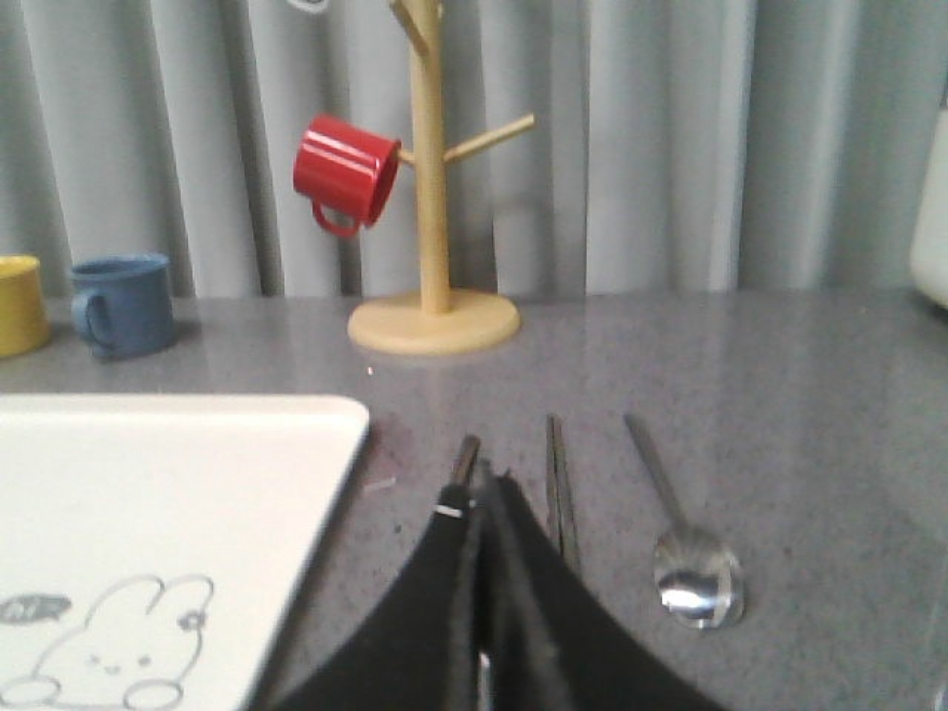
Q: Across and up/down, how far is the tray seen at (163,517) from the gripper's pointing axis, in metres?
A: left: 0.156 m, down: 0.139 m
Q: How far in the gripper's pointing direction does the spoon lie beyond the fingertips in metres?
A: 0.157 m
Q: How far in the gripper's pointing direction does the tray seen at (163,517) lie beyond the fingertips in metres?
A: 0.210 m
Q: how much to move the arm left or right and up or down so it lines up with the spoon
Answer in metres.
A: right: 0.093 m, down: 0.132 m
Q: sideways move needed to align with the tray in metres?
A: left: 0.156 m
